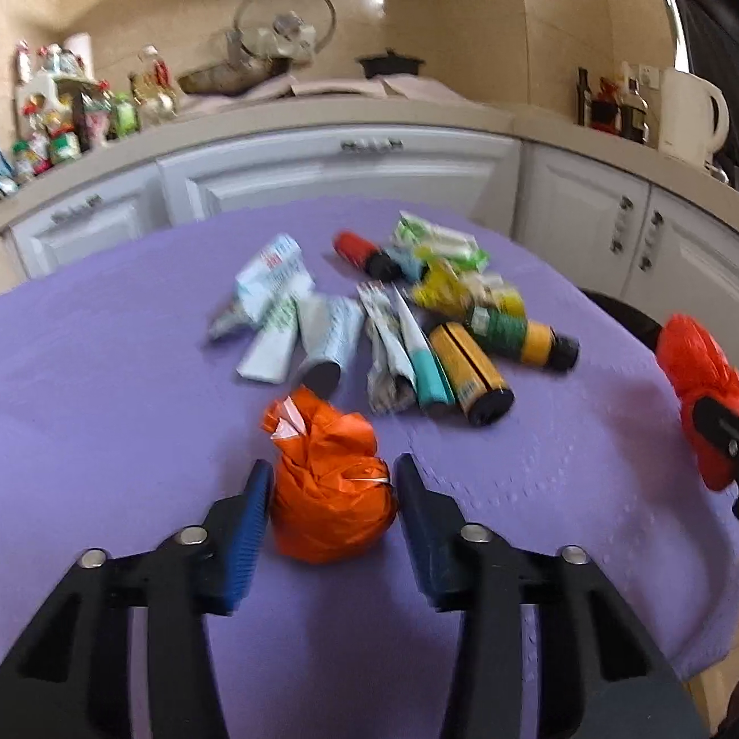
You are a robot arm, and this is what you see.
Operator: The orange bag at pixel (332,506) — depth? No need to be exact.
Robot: About 4 in
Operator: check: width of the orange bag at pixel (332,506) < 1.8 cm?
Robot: Nope
